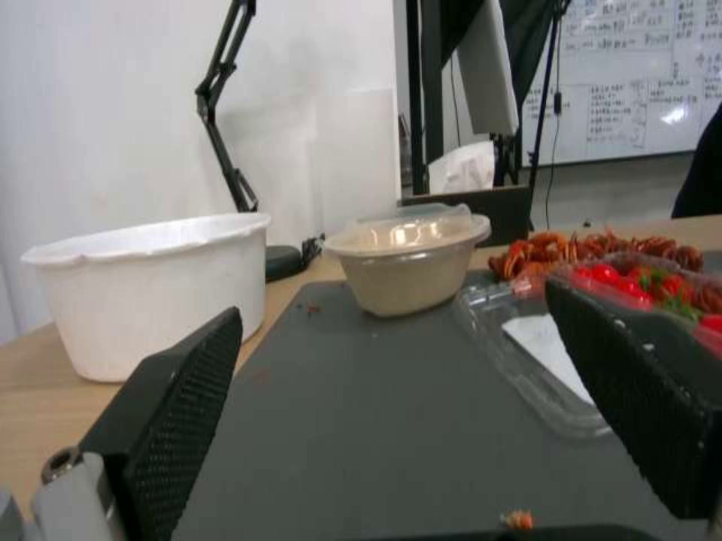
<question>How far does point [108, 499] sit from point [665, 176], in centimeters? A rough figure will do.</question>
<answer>331 centimeters.</answer>
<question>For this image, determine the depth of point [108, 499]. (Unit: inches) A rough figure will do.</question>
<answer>3 inches.</answer>
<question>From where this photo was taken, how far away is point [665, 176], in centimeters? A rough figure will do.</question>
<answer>251 centimeters.</answer>
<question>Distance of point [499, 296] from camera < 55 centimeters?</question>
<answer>Yes.</answer>
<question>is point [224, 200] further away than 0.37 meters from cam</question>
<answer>Yes.</answer>
